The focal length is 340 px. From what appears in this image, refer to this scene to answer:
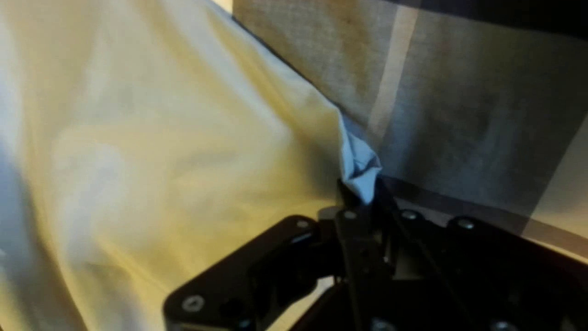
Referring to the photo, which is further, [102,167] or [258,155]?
[102,167]

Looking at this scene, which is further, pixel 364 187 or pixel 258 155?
pixel 258 155

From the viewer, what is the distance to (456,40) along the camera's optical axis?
0.458ft

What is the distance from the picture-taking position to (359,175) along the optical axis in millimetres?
154

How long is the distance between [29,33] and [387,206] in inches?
8.34

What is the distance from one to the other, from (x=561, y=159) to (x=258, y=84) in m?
0.138

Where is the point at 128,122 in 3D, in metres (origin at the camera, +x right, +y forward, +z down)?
(-0.095, 0.190, -0.025)

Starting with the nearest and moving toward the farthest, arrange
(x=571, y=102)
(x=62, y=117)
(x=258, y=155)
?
(x=571, y=102), (x=258, y=155), (x=62, y=117)

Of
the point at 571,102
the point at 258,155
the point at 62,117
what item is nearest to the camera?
the point at 571,102

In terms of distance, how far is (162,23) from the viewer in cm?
17.0

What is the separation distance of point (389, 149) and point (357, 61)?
4.3 centimetres

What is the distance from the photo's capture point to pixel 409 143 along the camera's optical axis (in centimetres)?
15.5

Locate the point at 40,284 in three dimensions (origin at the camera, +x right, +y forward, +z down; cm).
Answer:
(-16.8, 22.2, 7.7)

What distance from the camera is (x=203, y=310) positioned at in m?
0.082

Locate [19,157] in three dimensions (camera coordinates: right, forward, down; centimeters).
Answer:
(-17.3, 21.1, -0.6)

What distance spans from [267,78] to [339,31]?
0.040 m

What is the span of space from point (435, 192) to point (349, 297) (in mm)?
95

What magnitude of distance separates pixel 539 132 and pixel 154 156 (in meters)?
0.189

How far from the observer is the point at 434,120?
14.9 centimetres

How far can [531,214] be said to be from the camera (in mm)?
149

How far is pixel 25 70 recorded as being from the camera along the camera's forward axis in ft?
0.637

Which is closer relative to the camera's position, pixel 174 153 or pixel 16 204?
pixel 174 153

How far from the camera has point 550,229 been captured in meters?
0.149
